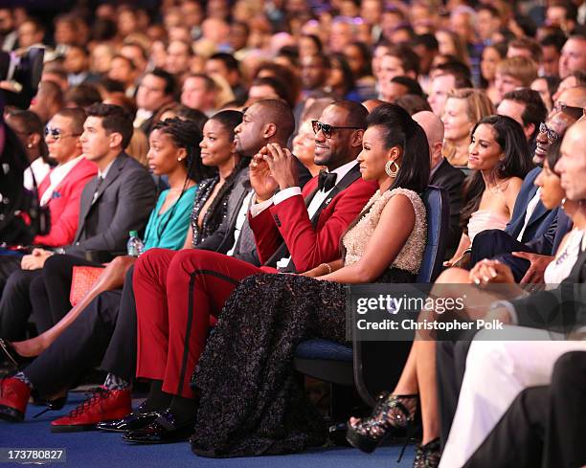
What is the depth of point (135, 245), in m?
13.18
